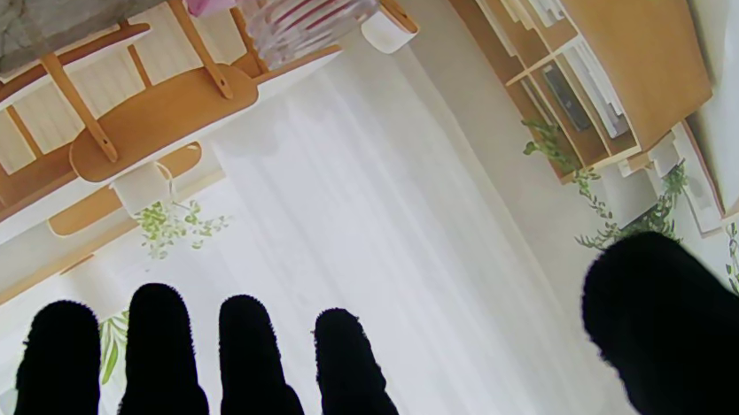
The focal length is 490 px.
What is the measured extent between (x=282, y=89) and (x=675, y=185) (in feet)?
1.474

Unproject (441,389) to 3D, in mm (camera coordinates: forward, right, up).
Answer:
(451, 65, -169)

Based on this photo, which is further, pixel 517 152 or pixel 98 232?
pixel 517 152

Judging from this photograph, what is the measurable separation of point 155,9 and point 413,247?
0.329m

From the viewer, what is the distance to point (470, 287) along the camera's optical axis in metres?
0.474

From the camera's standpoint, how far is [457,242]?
1.565 ft

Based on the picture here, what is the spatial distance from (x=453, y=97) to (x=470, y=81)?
26 millimetres

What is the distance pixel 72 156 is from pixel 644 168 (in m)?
0.577

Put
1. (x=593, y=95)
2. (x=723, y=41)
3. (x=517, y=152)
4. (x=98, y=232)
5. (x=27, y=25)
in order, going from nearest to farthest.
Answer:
(x=27, y=25) < (x=98, y=232) < (x=517, y=152) < (x=593, y=95) < (x=723, y=41)

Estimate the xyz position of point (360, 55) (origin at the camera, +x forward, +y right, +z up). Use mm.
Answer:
(485, -11, 149)

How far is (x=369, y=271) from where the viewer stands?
1.473 ft

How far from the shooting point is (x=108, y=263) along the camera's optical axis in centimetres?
39.1

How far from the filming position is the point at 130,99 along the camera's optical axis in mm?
418

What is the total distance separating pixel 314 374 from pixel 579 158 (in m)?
0.343

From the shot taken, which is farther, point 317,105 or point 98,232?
point 317,105

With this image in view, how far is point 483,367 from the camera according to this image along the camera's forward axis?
1.529 ft

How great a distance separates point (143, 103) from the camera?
16.50 inches

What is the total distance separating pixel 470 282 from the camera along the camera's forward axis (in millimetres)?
475

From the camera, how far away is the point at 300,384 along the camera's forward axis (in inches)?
16.32

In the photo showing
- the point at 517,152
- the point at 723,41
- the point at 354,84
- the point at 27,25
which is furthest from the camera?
the point at 723,41

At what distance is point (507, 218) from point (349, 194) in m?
0.159

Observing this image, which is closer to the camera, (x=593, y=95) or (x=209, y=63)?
(x=209, y=63)

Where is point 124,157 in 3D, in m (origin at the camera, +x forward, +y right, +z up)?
(0.405, -0.216, 0.044)
